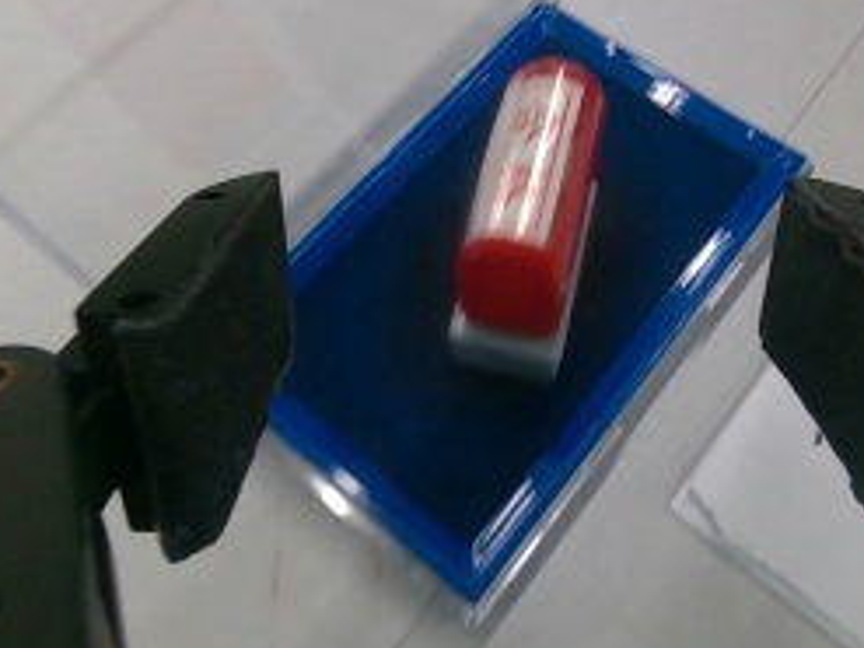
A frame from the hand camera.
How far does the stamp located at (x=533, y=201) extend at its longest? (Unit: centimetres) A rough figure will do. Answer in JSON. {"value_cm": 6}
Let's figure out how wide the stamp located at (x=533, y=201) is. (Unit: centimetres) A rough figure will do. Answer in JSON. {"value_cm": 2}
How far away does the stamp located at (x=533, y=201) sit from the point where this was shot? (Unit: centimetres) A rough figure will do. Answer in JSON. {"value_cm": 13}
